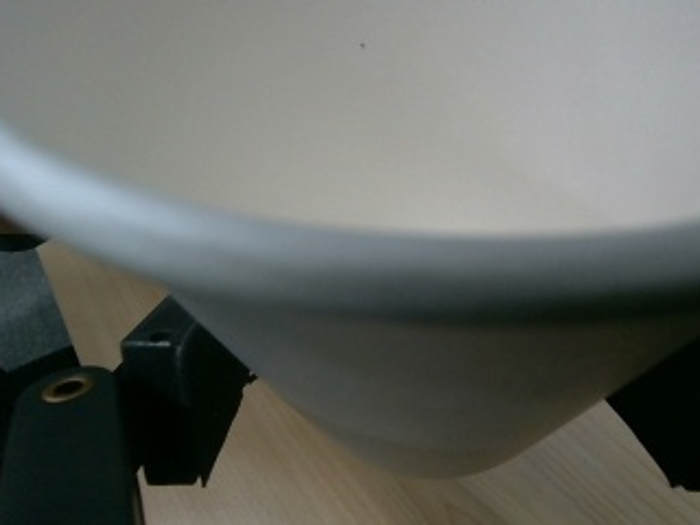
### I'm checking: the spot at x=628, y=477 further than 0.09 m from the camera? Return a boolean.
True

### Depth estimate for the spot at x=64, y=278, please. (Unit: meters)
Around 0.429 m.

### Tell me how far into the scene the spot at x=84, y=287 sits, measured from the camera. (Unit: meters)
Around 0.415 m.

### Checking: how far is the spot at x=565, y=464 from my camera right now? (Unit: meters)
Around 0.233 m.

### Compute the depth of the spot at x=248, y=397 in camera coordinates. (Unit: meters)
Around 0.302 m.

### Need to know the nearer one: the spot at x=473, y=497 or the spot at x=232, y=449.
The spot at x=473, y=497.

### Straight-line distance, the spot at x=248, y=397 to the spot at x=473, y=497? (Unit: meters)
Around 0.146 m.

